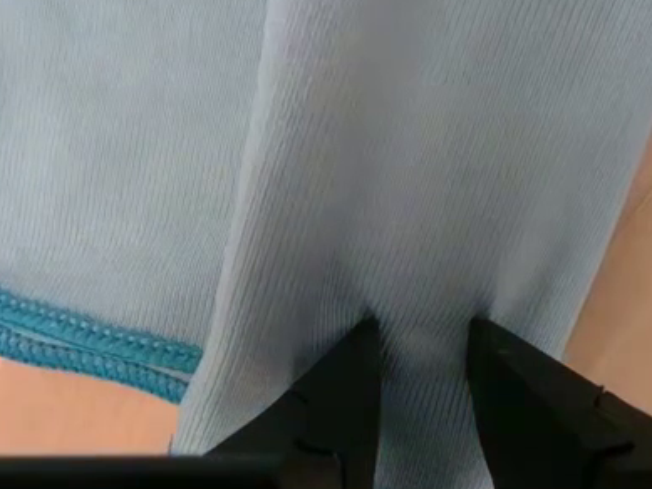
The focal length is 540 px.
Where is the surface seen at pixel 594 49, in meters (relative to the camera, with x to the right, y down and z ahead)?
(0.047, -0.034, 0.092)

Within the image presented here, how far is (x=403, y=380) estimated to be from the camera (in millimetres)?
106

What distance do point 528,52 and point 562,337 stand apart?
53 mm

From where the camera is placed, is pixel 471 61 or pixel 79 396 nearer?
pixel 471 61

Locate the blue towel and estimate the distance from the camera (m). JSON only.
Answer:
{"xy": [413, 313], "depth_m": 0.104}

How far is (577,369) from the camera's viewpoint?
0.330 ft

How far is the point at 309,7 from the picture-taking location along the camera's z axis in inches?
3.72

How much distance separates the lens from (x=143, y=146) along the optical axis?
11.2cm

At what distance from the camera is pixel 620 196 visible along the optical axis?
95mm

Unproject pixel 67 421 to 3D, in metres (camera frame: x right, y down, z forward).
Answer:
(-0.058, 0.040, 0.126)

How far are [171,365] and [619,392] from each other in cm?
9.1

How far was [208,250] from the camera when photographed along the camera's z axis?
11.3cm

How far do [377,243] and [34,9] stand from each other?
0.274 ft

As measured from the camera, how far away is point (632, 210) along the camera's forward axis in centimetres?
9.5

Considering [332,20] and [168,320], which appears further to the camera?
[168,320]

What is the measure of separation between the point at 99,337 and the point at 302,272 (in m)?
0.049

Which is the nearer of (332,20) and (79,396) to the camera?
(332,20)

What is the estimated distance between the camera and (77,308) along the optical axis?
121 millimetres
